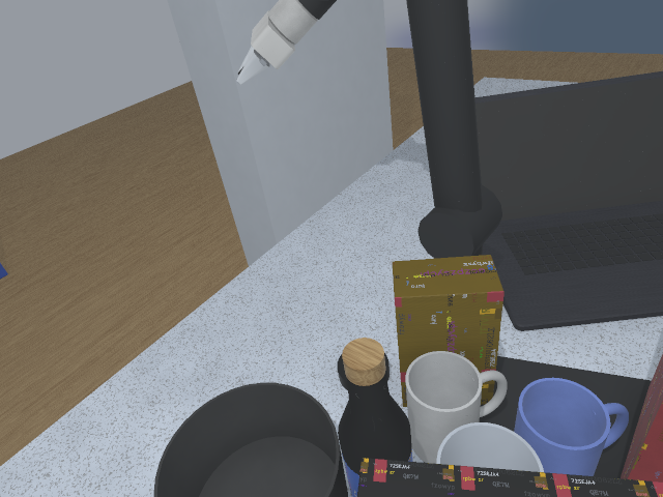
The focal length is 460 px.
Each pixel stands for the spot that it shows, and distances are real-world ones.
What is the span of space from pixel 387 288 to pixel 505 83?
0.990 m

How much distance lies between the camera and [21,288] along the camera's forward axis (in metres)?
2.304

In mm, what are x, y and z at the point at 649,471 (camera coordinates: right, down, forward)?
(236, 166, 345)

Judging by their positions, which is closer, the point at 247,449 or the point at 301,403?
the point at 301,403

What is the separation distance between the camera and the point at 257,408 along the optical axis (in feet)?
1.681

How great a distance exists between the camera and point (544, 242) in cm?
75.1

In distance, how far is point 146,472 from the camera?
532 mm

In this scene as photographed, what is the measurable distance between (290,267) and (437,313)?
39.2 centimetres

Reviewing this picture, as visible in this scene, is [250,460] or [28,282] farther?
[28,282]

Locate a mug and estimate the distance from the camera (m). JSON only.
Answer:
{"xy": [567, 425], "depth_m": 0.465}

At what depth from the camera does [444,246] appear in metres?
0.593

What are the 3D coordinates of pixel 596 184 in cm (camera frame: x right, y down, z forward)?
(44.4, -10.7, 78.0)

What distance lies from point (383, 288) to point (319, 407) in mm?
303

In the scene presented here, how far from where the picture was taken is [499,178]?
0.781 metres

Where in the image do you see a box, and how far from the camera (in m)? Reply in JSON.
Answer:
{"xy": [449, 312], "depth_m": 0.459}

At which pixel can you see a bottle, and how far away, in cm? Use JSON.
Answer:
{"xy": [370, 412], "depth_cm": 34.5}

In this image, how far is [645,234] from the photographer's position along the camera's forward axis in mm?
732

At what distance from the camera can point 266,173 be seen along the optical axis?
1.357 m

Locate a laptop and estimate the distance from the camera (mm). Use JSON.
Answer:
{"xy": [576, 200], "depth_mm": 788}

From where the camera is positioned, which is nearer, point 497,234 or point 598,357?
point 598,357

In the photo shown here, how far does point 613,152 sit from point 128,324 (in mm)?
1853
